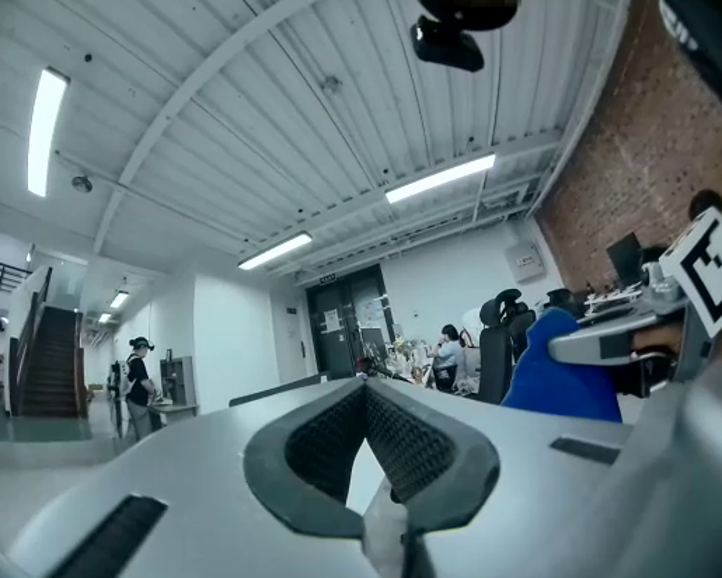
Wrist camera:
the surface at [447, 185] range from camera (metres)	2.5
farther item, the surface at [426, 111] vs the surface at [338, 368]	surface at [338, 368]
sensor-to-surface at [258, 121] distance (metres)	1.2
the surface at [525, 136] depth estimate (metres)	1.7
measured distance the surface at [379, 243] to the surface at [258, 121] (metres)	2.8
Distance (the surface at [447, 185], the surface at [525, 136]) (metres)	1.1
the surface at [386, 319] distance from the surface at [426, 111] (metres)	3.3
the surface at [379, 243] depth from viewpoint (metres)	3.7
